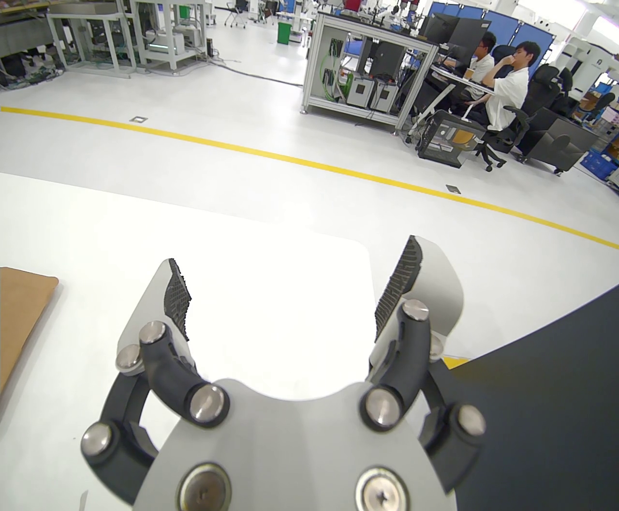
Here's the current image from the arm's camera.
- please estimate depth for the surface at (71, 202)
A: 80.3 centimetres
B: 41.8 centimetres
- B
- the depth at the surface at (249, 82)?
A: 148.7 centimetres
B: 318.0 centimetres
C: 217.5 centimetres
D: 465.0 centimetres
- B
- Camera distance of the surface at (513, 304)?
A: 543.8 centimetres
B: 265.9 centimetres
C: 130.0 centimetres
D: 63.6 centimetres
- C
- What's the camera's distance to the surface at (335, 337)?
A: 32.4 centimetres
B: 58.8 centimetres
C: 106.8 centimetres
- A
